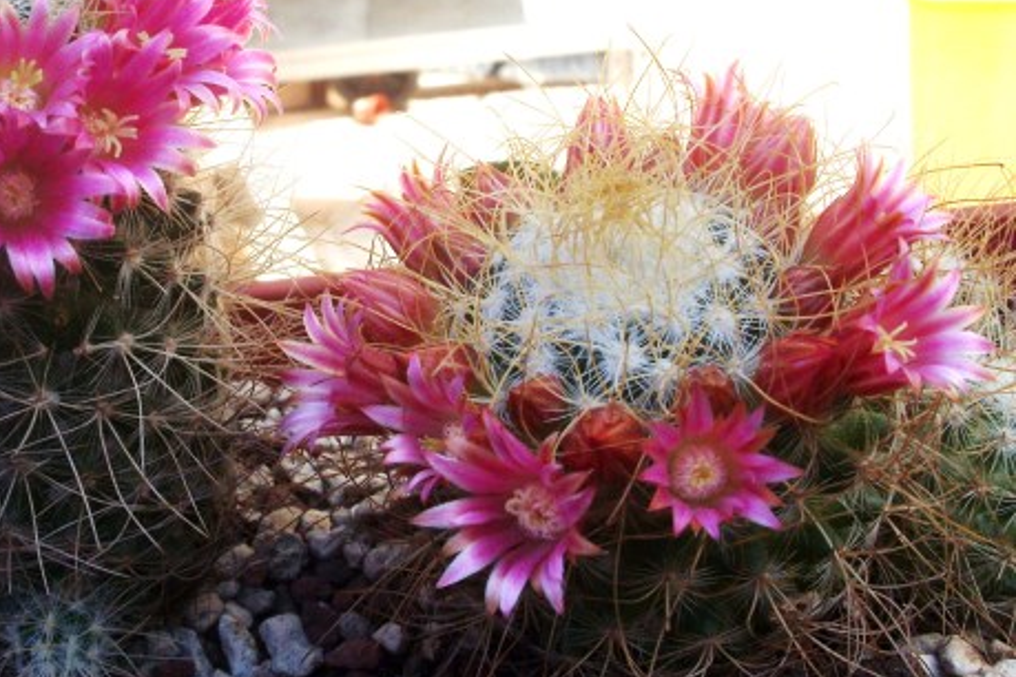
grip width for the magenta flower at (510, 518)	0.9 in.
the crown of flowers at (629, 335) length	3.3 in.
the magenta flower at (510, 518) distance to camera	10.9 in.
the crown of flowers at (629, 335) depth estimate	11.3 in.
